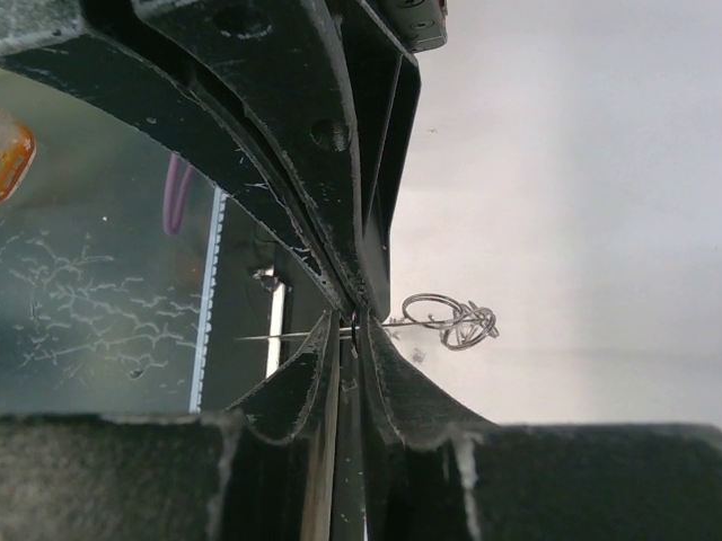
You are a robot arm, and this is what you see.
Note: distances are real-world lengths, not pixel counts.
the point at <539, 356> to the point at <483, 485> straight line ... 41.4 cm
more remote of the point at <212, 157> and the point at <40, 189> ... The point at <40, 189>
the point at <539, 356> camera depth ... 41.5 cm
